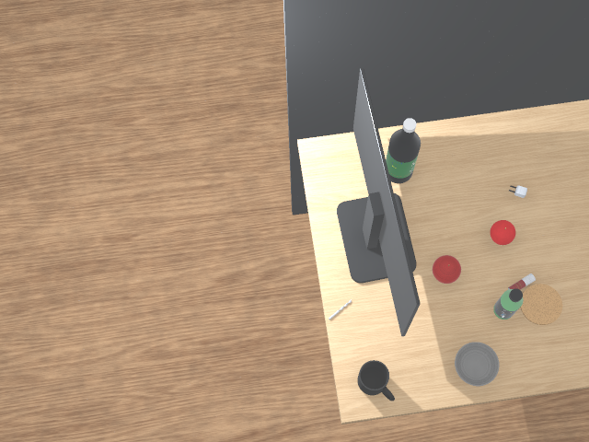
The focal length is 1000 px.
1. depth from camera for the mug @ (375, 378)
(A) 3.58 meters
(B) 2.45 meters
B
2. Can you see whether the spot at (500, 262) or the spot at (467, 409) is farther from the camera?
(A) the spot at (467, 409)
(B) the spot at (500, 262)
A
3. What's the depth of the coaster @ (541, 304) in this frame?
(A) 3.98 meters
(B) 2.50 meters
B
